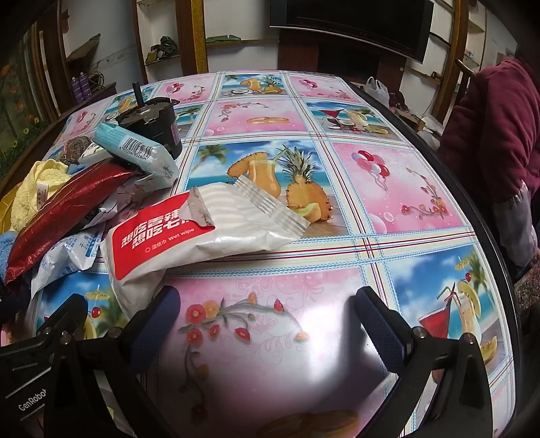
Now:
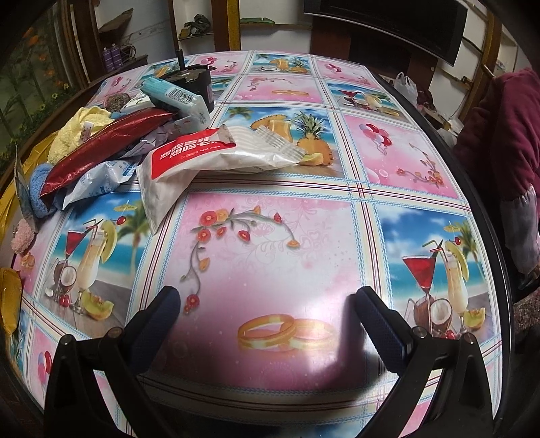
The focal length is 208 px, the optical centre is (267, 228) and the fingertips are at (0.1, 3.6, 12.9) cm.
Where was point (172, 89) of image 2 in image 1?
[127, 138]
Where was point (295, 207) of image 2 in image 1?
[297, 287]
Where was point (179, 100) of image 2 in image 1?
[136, 154]
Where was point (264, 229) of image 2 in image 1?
[264, 323]
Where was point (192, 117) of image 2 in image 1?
[154, 175]
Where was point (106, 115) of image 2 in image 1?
[63, 170]
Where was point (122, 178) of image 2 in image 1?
[85, 261]
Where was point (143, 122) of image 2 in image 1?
[97, 187]
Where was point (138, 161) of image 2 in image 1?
[101, 232]
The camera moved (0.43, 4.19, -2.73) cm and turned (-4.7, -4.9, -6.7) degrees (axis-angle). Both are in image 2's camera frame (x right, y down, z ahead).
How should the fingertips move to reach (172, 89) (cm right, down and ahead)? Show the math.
Match in image 1: (127, 138)
Lens distortion: too large to triangulate
Depth ≈ 14.0 cm
Right of the camera ≈ -8.4 cm
Down from the camera ≈ -12.4 cm
Offset = (right, down, depth) − fingertips = (-8.4, -12.4, 14.0) − (0.1, 3.6, 12.9) = (-8.5, -16.0, 1.1) cm
Would the fingertips close on that exact spot? no
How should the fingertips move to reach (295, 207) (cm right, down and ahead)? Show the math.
Match in image 1: (297, 287)
Lens distortion: small
With the camera's turn undone = (297, 287) rotated by (4.7, 4.9, 6.7) degrees = (308, 274)
Shift in y = 274 − 207 = 67 px
Pixels from centre = 274 − 228 = 46 px
Depth = (focal length × move down − pixels from centre × move ahead) ÷ shift = (208 × 4.19 − 46 × (-2.73)) ÷ 67 = (871.52 − (-125.58)) ÷ 67 = 997.1 ÷ 67 = 14.9 cm
Right of the camera = (x − centre x) × depth ÷ focal length = (295 − 267) × 14.9 ÷ 208 = 2.0 cm
Down from the camera = (y − centre y) × depth ÷ focal length = (207 − 228) × 14.9 ÷ 208 = -1.5 cm
Offset = (right, down, depth) − fingertips = (2.0, -1.5, 14.9) − (0.1, 3.6, 12.9) = (1.9, -5.1, 2.0) cm
Would the fingertips close on that exact spot? no
